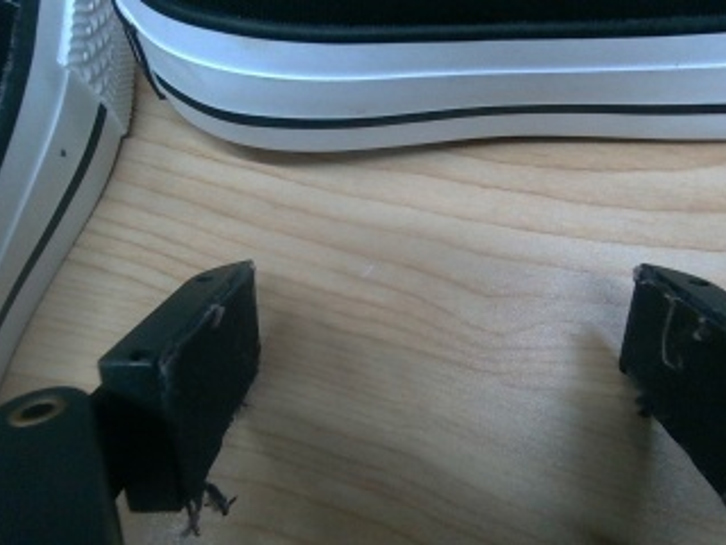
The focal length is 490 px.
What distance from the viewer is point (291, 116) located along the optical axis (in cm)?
10.4

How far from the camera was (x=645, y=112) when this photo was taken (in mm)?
112

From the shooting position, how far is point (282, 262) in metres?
0.116

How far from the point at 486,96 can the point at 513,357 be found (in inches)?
2.22

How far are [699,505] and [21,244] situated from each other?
0.140 meters

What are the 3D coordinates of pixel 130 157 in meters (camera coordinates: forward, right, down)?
(0.134, -0.061, -0.030)

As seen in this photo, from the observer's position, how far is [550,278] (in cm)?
11.0

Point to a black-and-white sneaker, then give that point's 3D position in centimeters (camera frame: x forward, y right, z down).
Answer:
(502, 78), at (10.1, 2.9, -4.0)

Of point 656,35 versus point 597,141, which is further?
point 597,141

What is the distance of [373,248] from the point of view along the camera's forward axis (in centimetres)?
11.6

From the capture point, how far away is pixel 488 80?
0.101 m

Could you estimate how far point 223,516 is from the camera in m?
0.092

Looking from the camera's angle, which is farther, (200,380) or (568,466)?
(568,466)

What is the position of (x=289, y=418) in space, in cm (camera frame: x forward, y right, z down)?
(10.0, -1.5, 2.9)

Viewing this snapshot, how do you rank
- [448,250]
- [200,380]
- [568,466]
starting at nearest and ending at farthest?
[200,380] → [568,466] → [448,250]

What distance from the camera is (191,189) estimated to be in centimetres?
12.8

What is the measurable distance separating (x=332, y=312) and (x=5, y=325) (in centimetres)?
6.6

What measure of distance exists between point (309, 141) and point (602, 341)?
0.078 metres
